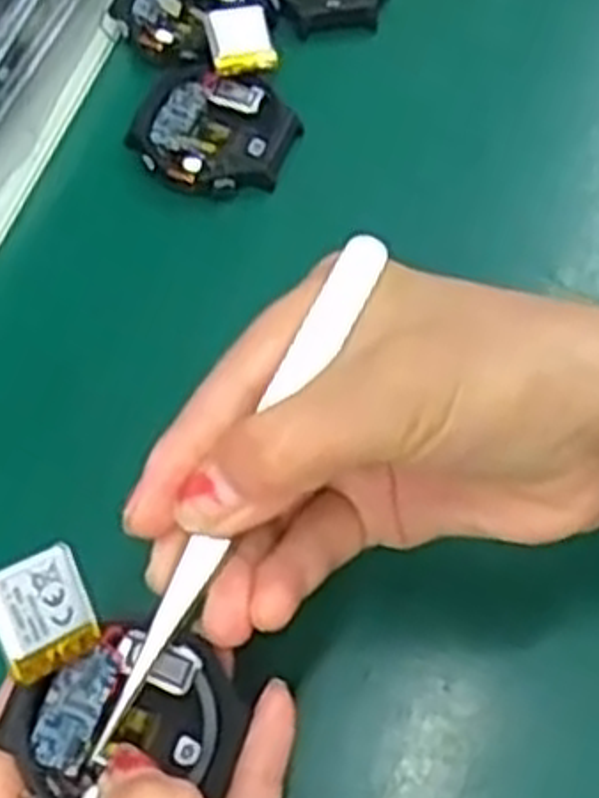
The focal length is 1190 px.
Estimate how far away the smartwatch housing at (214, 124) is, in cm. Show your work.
Edges: (126, 133), (303, 133)
Actual size ≈ 5.9 cm
Size in the image = 303 − 126 = 177 px
Distance = focal length × actual size ÷ size in the image = 1190 × 5.9 ÷ 177 = 39.7 cm
